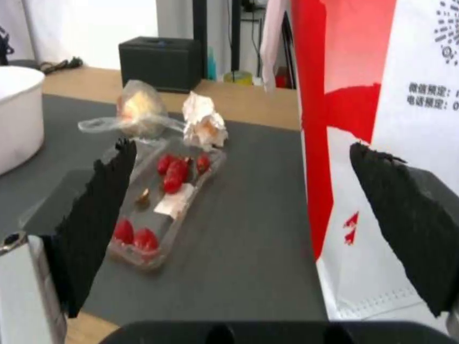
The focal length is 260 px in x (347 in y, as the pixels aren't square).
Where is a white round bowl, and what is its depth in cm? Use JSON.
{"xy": [4, 134], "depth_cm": 39.1}
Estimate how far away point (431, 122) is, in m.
0.17
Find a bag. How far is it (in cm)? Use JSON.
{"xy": [387, 27], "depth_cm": 17.2}
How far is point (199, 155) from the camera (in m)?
0.46
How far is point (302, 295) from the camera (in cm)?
26.5
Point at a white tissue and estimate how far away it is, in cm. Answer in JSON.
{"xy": [205, 130], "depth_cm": 47.4}
